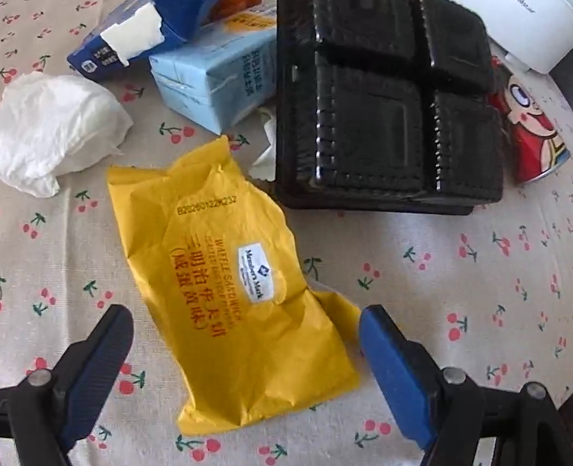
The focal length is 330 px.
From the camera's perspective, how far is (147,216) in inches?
4.69

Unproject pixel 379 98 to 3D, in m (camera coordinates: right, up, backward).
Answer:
(0.035, 0.049, -0.111)

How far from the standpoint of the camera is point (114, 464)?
100 millimetres

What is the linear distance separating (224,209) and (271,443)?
0.101 m

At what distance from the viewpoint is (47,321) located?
0.113 meters

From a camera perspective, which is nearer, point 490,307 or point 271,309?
point 271,309

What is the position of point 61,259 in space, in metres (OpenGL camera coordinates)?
(-0.100, -0.013, -0.123)

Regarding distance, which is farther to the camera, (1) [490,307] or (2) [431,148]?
(1) [490,307]

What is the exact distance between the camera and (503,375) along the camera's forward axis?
0.447ft

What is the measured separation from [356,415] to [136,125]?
0.179 metres

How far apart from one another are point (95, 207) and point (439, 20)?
0.182 metres

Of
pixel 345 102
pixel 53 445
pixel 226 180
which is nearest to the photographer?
pixel 53 445

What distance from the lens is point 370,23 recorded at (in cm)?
10.6

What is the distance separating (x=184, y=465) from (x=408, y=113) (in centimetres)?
16.8

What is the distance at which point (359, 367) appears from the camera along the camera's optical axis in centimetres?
13.8

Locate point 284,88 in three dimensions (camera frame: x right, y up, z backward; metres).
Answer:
(0.000, 0.059, -0.126)

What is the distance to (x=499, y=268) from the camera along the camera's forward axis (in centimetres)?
15.9

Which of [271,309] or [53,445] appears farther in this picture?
[271,309]

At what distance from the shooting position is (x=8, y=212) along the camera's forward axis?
12.1 cm

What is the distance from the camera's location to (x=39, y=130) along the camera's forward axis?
0.366 feet

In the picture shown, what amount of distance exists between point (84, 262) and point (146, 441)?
3.29 inches

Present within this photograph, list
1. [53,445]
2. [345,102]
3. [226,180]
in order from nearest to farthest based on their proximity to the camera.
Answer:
1. [53,445]
2. [345,102]
3. [226,180]

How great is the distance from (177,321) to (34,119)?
0.115m
